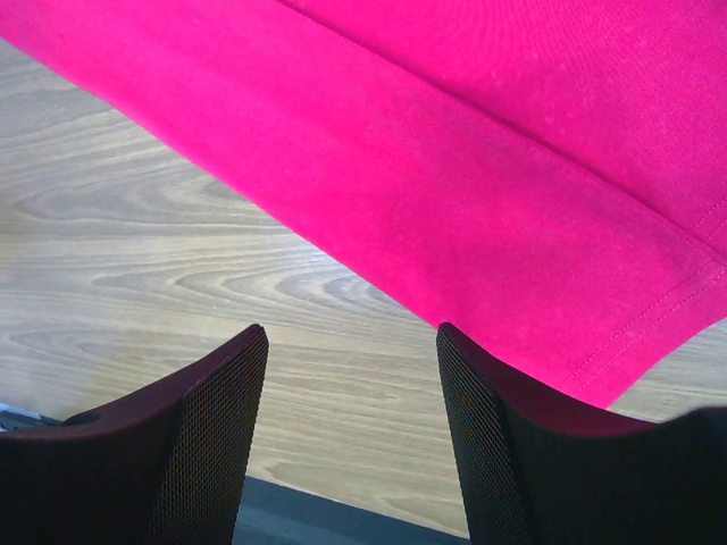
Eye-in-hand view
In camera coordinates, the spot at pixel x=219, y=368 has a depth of 0.11 m.
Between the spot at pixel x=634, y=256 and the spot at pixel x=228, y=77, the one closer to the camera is the spot at pixel x=634, y=256.
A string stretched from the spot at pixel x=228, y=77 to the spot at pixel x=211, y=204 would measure 0.08 m.
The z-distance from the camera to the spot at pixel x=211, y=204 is 0.28 m.
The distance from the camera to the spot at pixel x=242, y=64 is 0.24 m.
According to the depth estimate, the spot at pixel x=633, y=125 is 0.18 m from the camera.
